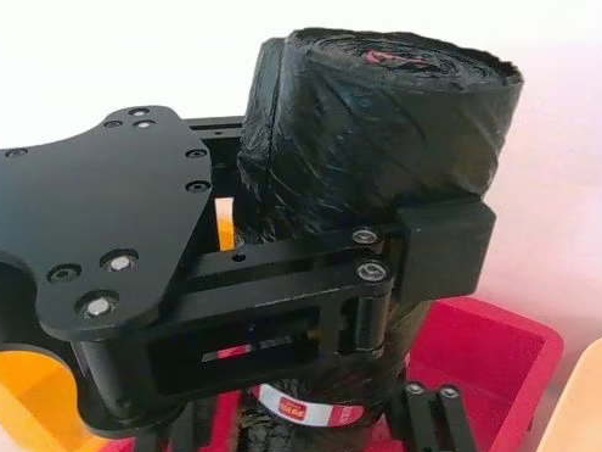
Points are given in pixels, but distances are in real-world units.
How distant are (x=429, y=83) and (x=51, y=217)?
76 mm

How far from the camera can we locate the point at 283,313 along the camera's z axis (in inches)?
3.45

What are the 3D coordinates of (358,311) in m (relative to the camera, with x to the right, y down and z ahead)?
(0.011, 0.016, 0.089)

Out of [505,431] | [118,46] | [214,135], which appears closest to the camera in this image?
[214,135]

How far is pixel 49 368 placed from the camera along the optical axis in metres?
0.396

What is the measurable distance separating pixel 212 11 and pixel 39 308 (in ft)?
1.191

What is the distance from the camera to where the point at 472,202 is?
0.351 feet

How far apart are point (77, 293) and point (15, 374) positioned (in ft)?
1.239

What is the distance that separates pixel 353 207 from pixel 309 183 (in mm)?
13

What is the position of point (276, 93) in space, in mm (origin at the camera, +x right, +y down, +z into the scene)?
(-5, -26, 95)

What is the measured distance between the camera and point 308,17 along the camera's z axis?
33.9cm

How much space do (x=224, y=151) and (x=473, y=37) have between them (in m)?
0.209

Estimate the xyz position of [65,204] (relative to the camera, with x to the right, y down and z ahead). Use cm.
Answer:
(-5.0, -0.5, 9.9)

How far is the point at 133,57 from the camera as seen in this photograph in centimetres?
46.5

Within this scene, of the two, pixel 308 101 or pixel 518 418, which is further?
pixel 518 418

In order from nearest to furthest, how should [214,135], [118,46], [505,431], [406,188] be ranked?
[406,188], [214,135], [505,431], [118,46]

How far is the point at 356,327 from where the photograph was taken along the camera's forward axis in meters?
0.091

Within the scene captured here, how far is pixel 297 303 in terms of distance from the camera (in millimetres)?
83

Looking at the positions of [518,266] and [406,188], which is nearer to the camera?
[406,188]

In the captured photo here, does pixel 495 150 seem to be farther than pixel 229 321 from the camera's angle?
Yes

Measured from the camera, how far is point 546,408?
1.063 feet

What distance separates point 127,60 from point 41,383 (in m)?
0.313

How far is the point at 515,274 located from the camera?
339 millimetres
